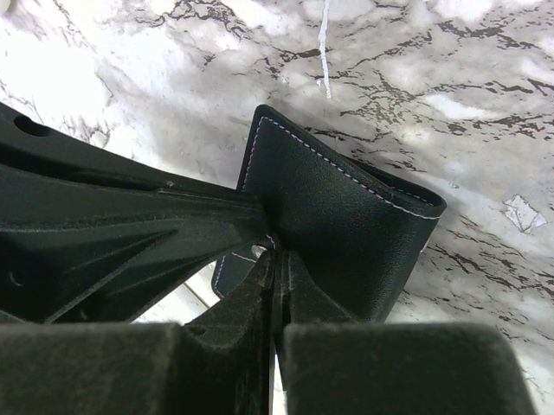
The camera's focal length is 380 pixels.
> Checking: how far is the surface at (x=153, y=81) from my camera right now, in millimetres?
Roughly 188 millimetres.
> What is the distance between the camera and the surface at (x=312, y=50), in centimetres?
About 12.8 centimetres from the camera.
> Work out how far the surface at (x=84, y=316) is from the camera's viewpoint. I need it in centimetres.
13.7 centimetres.
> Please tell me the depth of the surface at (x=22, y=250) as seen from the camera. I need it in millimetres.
Maybe 115 millimetres.
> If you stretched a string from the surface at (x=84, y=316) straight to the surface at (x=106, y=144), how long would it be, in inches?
5.3 inches
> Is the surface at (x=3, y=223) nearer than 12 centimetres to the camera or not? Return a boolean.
true
